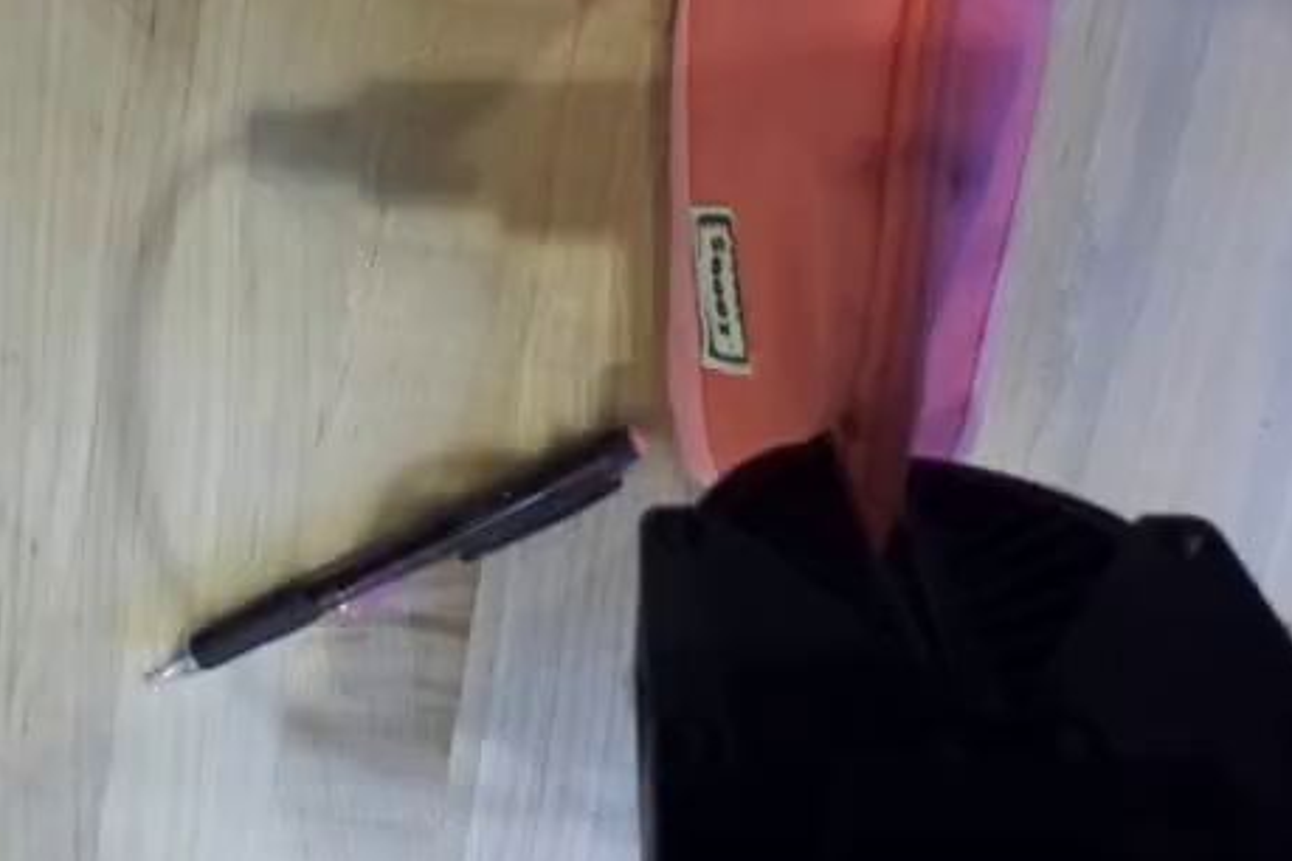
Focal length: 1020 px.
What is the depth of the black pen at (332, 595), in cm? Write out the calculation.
Real size ≈ 14.7 cm
Edge pixels: (152, 683), (641, 445)
Apparent size = √((641 - 152)² + (683 - 445)²) = 544 px
Distance from the camera = focal length · real size / apparent size = 1020 · 14.7 / 544 = 27.6 cm
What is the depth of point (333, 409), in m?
0.270
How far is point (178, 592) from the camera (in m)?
0.275
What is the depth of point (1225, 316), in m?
0.273
